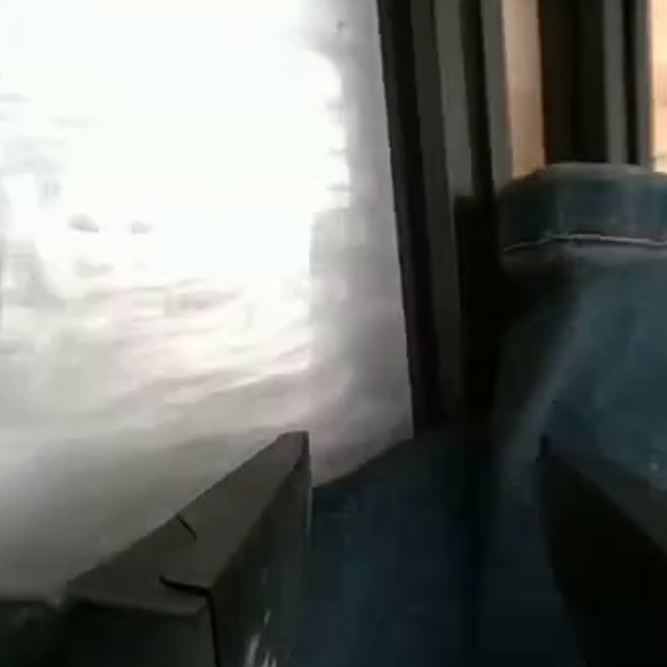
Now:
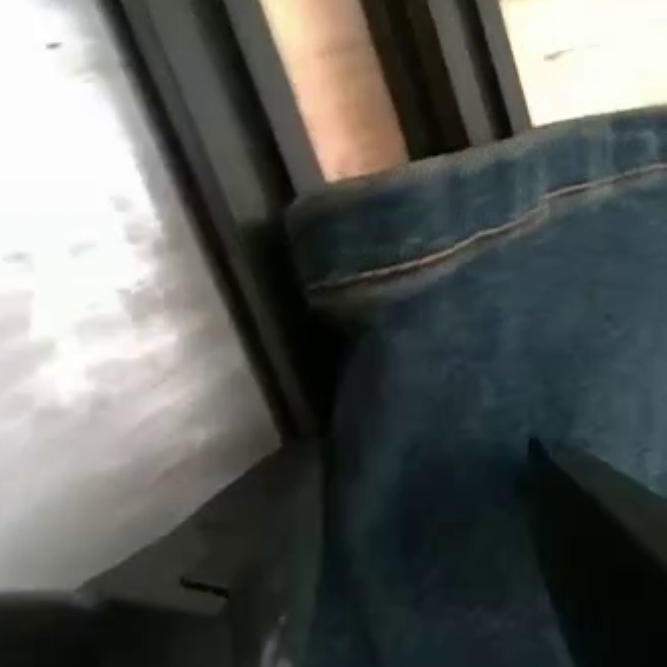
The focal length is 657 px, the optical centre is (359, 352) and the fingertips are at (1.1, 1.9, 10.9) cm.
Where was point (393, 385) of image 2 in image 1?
[556, 341]
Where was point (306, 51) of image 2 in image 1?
[516, 90]
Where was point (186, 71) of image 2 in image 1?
[446, 67]
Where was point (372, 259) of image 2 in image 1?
[579, 225]
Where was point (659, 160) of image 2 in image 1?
out of view
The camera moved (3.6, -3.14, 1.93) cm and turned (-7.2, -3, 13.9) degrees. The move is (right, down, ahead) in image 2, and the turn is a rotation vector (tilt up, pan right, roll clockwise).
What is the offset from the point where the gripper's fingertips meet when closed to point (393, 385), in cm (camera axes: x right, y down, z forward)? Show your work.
Same point in image 1: (556, 341)
Lens distortion: small
Without the rotation = (556, 341) rotated by (7.2, 3, -13.9) degrees = (578, 205)
Shift in x = 578 − 393 = 185 px
Pixels from centre = 578 − 359 = 219 px
Depth = (focal length × move right − pixels from centre × move ahead) / shift = (657 × 3.6 − 219 × 1.93) / 185 = (2365.2 − 422.67) / 185 = 1942.53 / 185 = 10.5 cm
Right of the camera = (x − centre x) × depth / focal length = (393 − 359) × 10.5 / 657 = 0.5 cm
Down from the camera = (y − centre y) × depth / focal length = (385 − 352) × 10.5 / 657 = 0.5 cm
Offset = (right, down, depth) − fingertips = (0.5, 0.5, 10.5) − (1.1, 1.9, 10.9) = (-0.6, -1.4, -0.4) cm
Would the fingertips close on that exact spot? maybe
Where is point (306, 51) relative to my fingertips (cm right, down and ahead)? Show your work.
Same point in image 1: (516, 90)
Lens distortion: small
Without the rotation = (516, 90) rotated by (7.2, 3, -13.9) degrees = (480, -52)
Shift in x = 480 − 306 = 174 px
Pixels from centre = 480 − 359 = 121 px
Depth = (focal length × move right − pixels from centre × move ahead) / shift = (657 × 3.6 − 121 × 1.93) / 174 = (2365.2 − 233.53) / 174 = 2131.67 / 174 = 12.3 cm
Right of the camera = (x − centre x) × depth / focal length = (306 − 359) × 12.3 / 657 = -1.0 cm
Down from the camera = (y − centre y) × depth / focal length = (51 − 352) × 12.3 / 657 = -5.6 cm
Offset = (right, down, depth) − fingertips = (-1.0, -5.6, 12.3) − (1.1, 1.9, 10.9) = (-2.1, -7.5, 1.4) cm
Would the fingertips close on that exact spot? no
